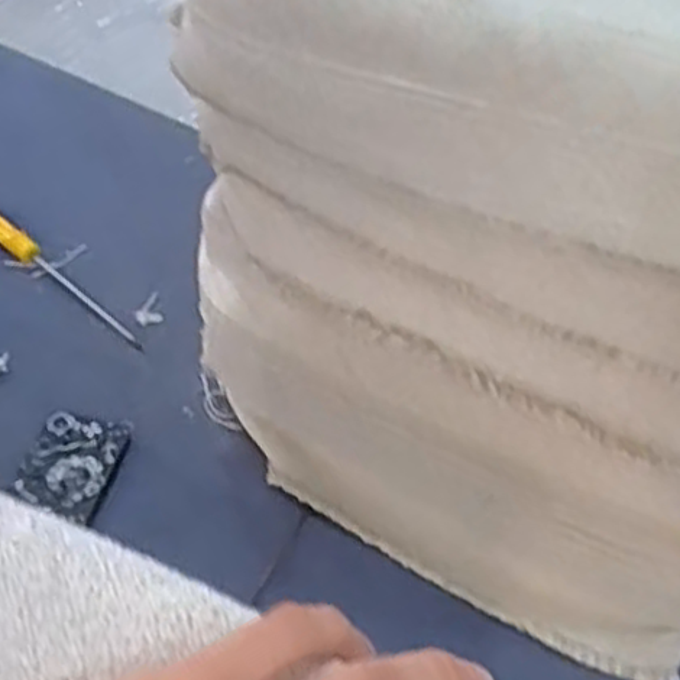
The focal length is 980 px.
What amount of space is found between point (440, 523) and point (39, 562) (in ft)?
1.72

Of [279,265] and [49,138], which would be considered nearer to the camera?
[279,265]

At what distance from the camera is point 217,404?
0.93 m

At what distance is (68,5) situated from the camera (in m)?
1.69

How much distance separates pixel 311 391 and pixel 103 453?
8.14 inches

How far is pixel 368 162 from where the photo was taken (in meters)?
0.55

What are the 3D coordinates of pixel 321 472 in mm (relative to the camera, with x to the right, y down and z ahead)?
(-15, 112, 829)

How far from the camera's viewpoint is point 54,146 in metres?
1.16

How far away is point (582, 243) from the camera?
1.726ft

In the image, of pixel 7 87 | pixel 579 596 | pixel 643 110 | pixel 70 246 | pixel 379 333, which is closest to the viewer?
pixel 643 110

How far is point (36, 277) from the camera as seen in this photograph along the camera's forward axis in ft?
3.40

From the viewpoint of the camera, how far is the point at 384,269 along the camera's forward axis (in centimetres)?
65.9

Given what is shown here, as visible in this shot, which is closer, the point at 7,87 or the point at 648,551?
the point at 648,551

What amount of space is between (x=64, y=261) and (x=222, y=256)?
34.9cm

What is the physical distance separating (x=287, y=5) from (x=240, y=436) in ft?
1.57

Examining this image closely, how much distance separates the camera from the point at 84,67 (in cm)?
159.1

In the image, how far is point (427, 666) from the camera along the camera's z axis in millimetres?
299

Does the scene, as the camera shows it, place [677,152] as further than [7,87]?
No

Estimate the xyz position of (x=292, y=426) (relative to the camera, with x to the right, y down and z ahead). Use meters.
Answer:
(-0.040, 0.073, 0.828)

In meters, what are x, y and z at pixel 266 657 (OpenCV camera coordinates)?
(-0.021, 0.091, 0.282)

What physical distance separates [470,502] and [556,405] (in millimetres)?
135

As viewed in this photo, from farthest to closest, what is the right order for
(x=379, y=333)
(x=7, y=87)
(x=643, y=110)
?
1. (x=7, y=87)
2. (x=379, y=333)
3. (x=643, y=110)

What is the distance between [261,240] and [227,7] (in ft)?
0.76
